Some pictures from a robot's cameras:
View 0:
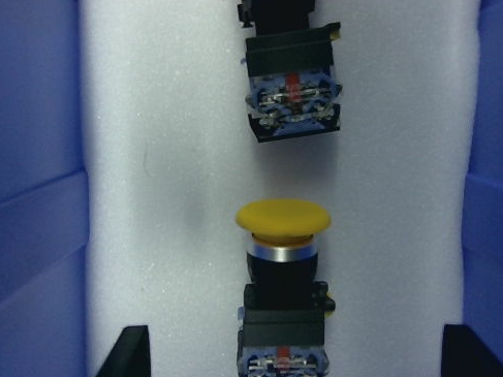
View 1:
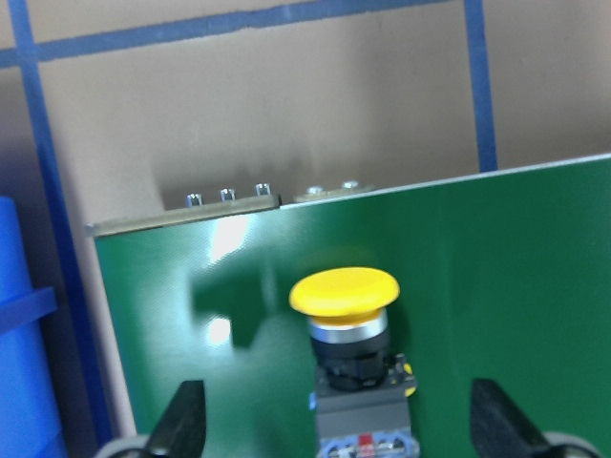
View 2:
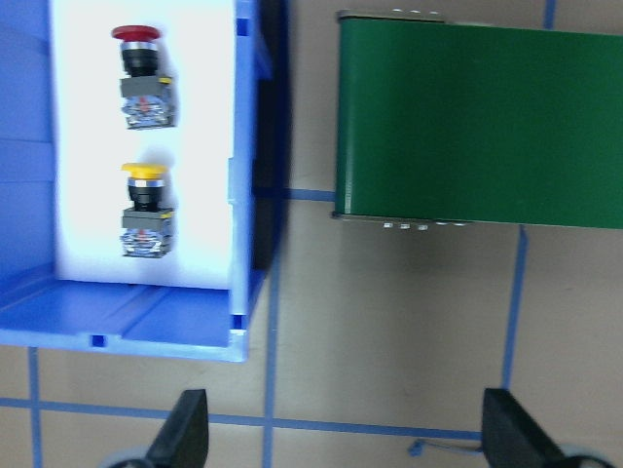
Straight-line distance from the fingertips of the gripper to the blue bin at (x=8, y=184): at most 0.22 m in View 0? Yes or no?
Yes

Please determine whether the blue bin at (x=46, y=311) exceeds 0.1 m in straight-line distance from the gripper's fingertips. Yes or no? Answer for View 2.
Yes

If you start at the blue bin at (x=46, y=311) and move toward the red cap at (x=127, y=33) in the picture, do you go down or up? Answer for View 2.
Up

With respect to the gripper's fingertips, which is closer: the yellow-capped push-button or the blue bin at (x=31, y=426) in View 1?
The yellow-capped push-button

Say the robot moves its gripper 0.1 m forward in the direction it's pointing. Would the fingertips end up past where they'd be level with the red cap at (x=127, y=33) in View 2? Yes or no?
No

